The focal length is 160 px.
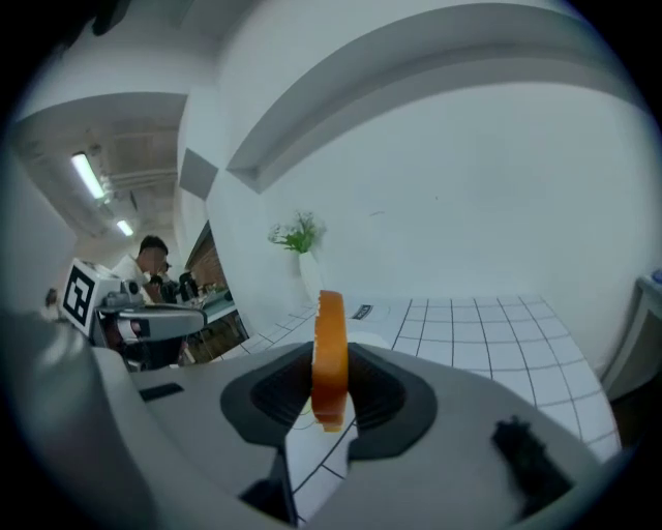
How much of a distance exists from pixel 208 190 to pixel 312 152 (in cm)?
69.8

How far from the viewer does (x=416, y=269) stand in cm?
42.7

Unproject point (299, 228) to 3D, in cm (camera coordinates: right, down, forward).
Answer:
(-11.6, -12.4, 52.1)

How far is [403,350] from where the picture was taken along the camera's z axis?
0.277 m

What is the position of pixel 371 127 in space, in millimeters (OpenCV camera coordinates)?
(113, -398, 361)

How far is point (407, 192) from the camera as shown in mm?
378

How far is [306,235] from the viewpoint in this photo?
1.817ft

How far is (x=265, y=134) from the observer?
1.529 feet

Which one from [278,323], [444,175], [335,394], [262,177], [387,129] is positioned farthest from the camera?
[262,177]

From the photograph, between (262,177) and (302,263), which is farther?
(262,177)

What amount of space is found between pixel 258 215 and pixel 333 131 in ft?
1.755

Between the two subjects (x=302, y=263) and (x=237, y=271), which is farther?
(x=237, y=271)

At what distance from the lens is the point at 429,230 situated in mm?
375

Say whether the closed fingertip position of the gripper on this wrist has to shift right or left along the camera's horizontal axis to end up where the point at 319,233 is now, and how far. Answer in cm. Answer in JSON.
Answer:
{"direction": "left", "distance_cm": 4.8}

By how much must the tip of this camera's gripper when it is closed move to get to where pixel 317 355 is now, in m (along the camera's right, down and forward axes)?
(-0.004, 0.009, -0.009)

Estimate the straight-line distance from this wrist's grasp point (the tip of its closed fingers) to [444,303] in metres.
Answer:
0.419

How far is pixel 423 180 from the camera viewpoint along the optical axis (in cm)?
34.3

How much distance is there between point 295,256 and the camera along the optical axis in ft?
2.346

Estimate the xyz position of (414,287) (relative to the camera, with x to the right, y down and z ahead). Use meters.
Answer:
(0.248, 0.070, 0.444)

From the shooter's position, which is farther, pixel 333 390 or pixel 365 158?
pixel 365 158

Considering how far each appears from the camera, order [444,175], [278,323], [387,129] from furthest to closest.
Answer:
[278,323] > [387,129] > [444,175]

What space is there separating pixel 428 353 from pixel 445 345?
1.62 inches

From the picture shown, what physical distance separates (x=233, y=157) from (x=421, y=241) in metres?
0.803

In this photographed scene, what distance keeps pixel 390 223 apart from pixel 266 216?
0.625 meters

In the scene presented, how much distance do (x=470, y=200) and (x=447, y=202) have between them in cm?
5.8

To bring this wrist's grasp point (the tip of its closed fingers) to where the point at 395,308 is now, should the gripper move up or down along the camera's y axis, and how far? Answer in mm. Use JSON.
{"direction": "down", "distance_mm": 78}

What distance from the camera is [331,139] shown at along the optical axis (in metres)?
0.438
